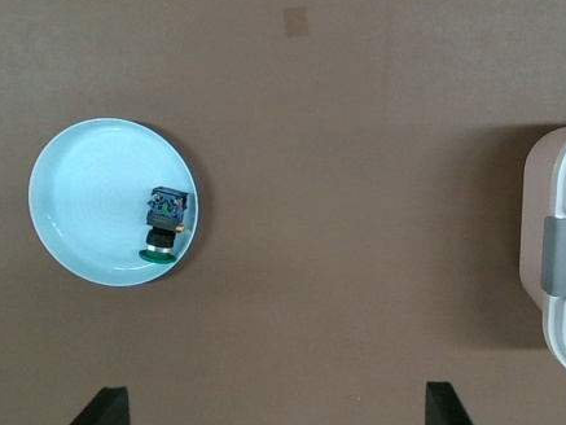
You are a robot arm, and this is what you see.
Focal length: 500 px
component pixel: x=163, y=222
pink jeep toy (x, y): Not in view.
